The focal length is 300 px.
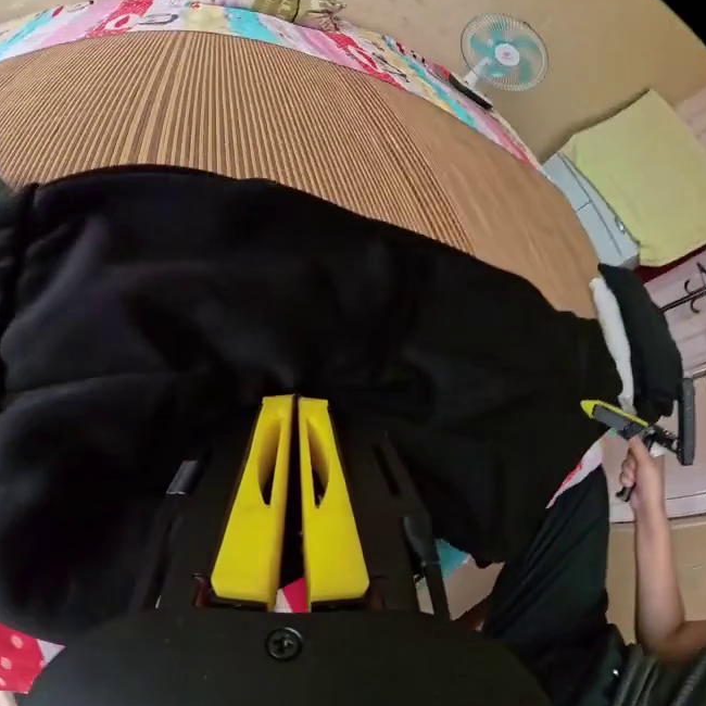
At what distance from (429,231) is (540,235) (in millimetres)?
521

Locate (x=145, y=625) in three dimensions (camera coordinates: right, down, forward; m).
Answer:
(-0.037, 0.049, 0.032)

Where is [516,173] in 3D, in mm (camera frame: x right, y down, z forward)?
(556, -606, 872)

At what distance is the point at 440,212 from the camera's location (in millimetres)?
458

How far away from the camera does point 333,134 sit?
0.406 m

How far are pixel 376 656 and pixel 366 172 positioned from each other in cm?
47.5

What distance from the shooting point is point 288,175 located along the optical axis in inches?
12.46

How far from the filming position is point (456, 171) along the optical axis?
57.9cm

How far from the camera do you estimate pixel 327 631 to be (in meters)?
0.040

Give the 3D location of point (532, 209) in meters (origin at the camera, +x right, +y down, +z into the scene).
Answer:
(0.531, -0.429, 0.781)

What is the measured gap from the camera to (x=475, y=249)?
467mm

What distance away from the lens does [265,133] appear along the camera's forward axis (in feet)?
1.097

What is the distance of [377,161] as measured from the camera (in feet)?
1.418

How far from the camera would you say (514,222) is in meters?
0.637
